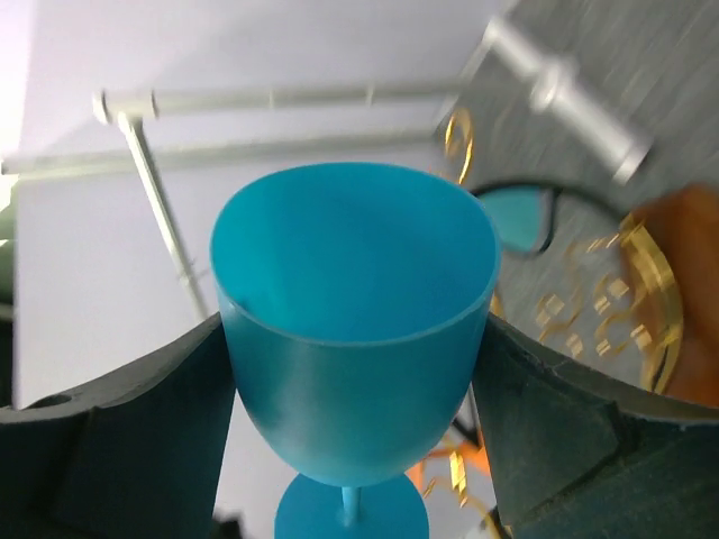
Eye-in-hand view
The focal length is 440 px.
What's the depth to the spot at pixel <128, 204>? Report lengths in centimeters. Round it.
91 cm

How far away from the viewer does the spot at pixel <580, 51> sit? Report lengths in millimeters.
523 mm

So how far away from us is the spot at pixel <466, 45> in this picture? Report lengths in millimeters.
717 mm

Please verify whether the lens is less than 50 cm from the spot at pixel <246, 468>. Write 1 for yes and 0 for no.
0

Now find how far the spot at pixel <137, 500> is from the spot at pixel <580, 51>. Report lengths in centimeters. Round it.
62 cm

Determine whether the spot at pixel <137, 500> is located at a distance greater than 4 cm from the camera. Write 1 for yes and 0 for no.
1

